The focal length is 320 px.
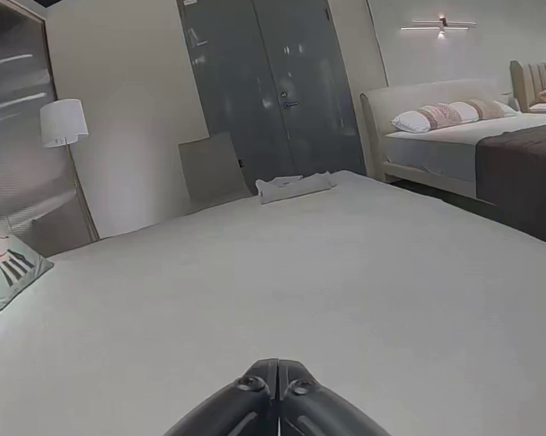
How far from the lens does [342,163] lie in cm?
312.7

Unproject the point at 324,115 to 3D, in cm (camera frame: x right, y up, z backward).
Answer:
(50.4, 101.3, -297.6)

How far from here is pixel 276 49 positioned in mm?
2745

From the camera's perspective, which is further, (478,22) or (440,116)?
(478,22)

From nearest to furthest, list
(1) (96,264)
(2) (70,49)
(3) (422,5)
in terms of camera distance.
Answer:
(1) (96,264)
(2) (70,49)
(3) (422,5)

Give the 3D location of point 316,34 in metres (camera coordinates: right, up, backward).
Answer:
(0.405, 1.812, -2.749)

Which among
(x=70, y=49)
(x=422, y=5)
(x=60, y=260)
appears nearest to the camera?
(x=60, y=260)

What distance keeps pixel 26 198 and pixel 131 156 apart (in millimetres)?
1111

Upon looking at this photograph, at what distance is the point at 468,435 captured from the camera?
207 mm

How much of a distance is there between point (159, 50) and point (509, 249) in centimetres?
306.4

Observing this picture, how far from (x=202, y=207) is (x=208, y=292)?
4.861 feet

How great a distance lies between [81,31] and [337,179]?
2.937 metres

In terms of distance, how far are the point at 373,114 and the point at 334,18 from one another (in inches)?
42.67

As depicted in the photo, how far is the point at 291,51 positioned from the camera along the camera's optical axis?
2.771m

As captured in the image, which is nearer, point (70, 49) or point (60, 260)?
point (60, 260)

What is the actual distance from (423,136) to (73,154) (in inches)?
124.91

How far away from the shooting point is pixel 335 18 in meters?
2.724

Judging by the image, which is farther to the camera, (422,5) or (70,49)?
(422,5)

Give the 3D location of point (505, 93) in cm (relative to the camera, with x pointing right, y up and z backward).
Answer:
(293.6, 162.2, -310.0)

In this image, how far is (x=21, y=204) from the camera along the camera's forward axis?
1.774 m

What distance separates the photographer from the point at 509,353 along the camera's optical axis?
0.275 meters

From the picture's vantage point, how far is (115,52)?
251.6cm

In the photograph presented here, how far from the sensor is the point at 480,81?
2.913 m
